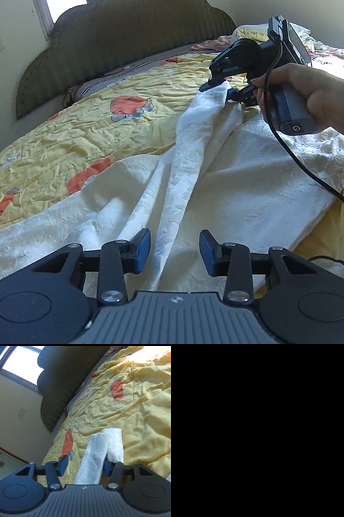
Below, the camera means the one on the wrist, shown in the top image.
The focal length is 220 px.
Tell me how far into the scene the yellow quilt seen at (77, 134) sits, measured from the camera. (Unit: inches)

about 17 inches

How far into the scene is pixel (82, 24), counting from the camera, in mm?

about 1061 millimetres

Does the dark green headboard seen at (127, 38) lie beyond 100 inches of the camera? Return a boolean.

false

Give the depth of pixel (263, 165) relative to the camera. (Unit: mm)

about 202 millimetres

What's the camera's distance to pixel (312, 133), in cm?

about 17 centimetres

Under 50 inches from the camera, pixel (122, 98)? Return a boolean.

true

